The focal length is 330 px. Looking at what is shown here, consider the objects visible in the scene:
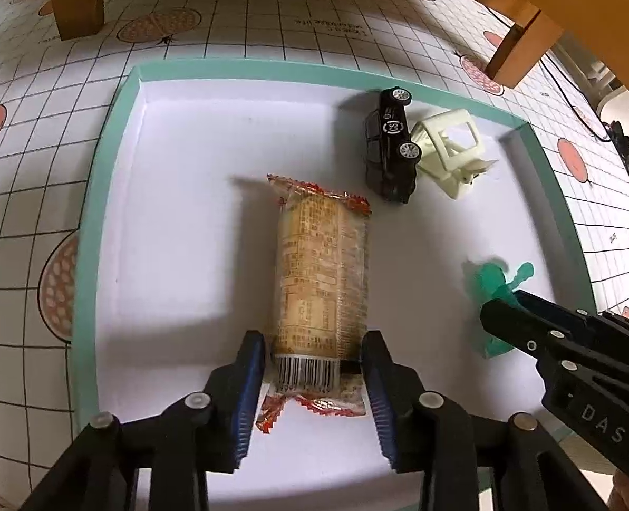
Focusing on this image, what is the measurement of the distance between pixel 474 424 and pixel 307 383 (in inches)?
2.26

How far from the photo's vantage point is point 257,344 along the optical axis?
10.6 cm

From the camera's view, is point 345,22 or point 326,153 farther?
point 345,22

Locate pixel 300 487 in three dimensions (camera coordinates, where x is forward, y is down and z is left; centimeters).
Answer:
(11.7, 10.2, 0.6)

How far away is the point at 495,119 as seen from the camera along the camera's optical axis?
0.689ft

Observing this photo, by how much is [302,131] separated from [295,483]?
184 millimetres

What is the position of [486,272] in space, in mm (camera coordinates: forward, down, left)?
(168, 10, -100)

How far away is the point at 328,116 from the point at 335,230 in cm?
9.5

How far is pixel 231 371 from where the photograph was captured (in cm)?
9.1

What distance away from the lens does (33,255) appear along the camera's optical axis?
11.6 centimetres

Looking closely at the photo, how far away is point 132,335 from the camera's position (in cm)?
12.1

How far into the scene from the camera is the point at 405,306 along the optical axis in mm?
159

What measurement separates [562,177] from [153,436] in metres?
0.370

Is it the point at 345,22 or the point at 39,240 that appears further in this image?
the point at 345,22

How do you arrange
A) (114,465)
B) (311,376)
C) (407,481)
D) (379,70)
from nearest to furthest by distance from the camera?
(114,465), (311,376), (407,481), (379,70)

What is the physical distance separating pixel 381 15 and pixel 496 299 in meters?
0.303

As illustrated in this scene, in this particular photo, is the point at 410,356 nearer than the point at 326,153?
Yes

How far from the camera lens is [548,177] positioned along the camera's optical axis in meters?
0.200

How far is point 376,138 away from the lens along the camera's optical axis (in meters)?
0.163

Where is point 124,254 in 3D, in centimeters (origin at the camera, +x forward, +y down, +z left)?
(13.1, -0.1, 8.8)

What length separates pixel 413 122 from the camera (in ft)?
0.664

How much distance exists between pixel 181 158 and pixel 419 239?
0.447 feet

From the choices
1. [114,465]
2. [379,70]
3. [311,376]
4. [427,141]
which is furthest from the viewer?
[379,70]
